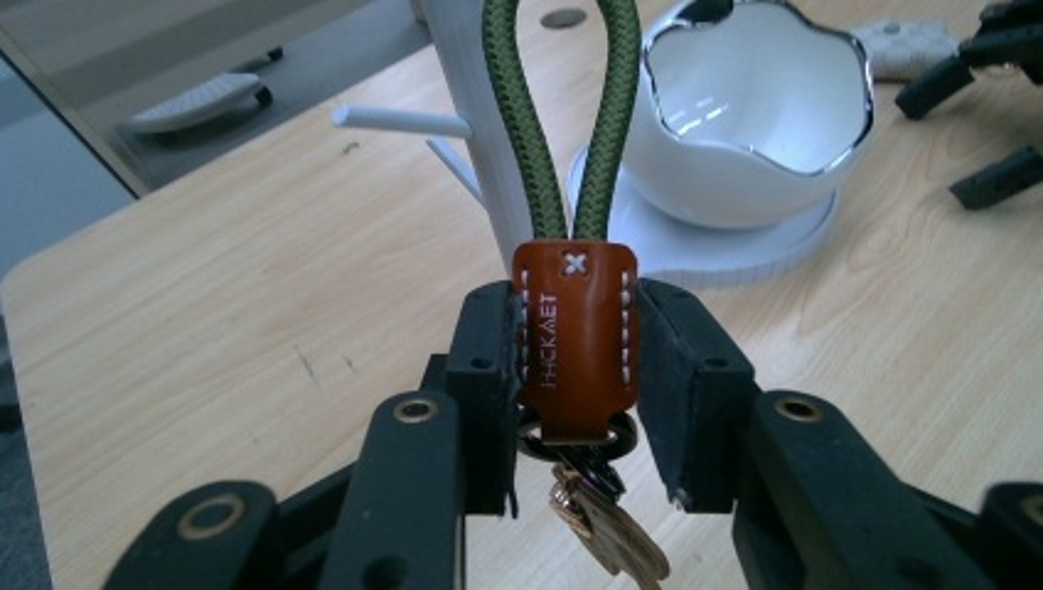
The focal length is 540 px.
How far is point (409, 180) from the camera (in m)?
0.41
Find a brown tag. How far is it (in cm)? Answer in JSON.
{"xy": [574, 276], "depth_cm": 9.5}
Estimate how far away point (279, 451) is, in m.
0.28
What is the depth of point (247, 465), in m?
0.27
